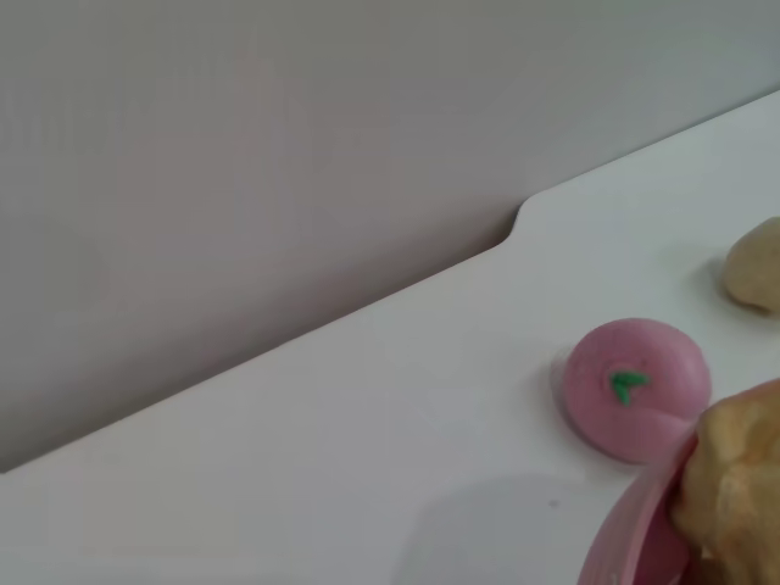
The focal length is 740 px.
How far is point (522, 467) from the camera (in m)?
0.329
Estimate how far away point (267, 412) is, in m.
0.330
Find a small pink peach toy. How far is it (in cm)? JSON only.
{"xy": [638, 389], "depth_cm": 32.9}
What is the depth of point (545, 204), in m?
0.489
